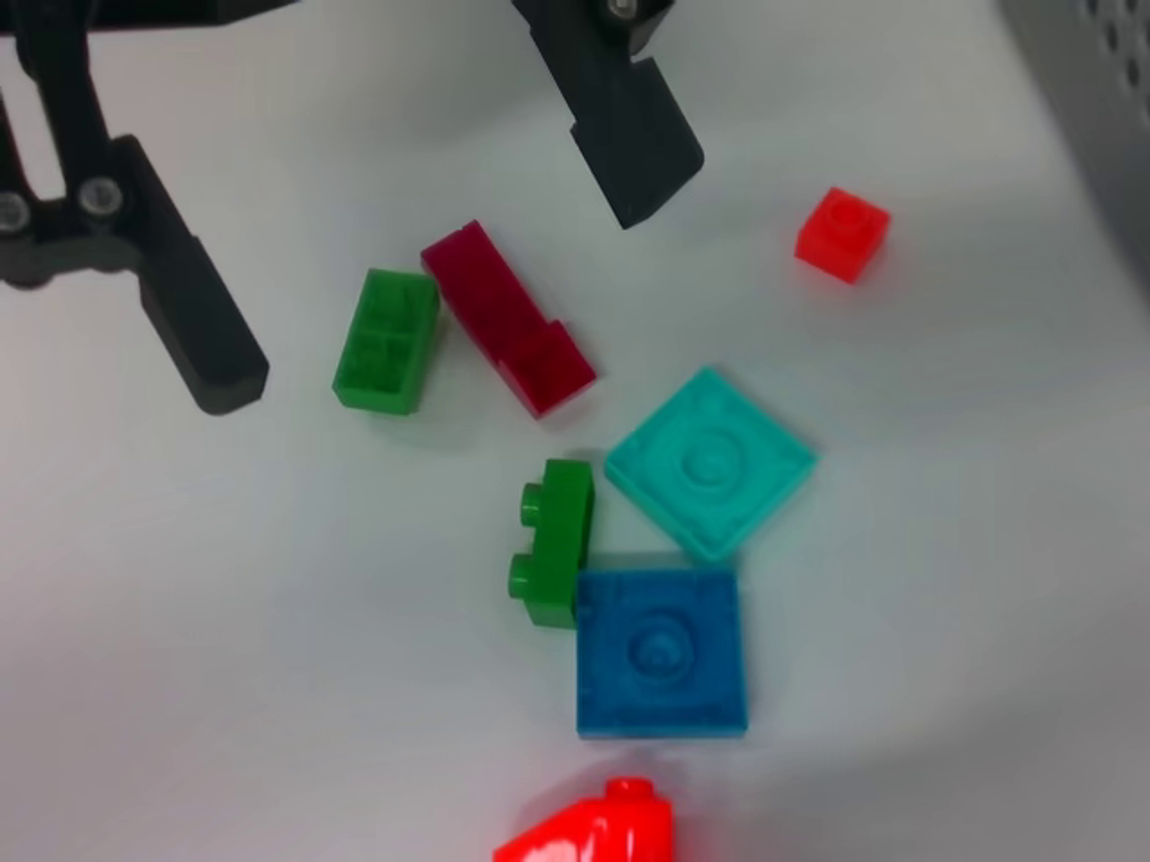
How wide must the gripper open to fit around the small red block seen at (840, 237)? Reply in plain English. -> A grasp on the small red block seen at (840, 237) requires a jaw opening of about 1.7 cm.
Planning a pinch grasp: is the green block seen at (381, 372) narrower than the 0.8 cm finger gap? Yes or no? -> no
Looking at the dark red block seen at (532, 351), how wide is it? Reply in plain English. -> The dark red block seen at (532, 351) has a width of 1.6 cm.
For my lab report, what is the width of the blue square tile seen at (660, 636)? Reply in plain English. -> The estimated width of the blue square tile seen at (660, 636) is 3.1 cm.
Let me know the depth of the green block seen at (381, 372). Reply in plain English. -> The estimated depth of the green block seen at (381, 372) from the camera is 24.1 cm.
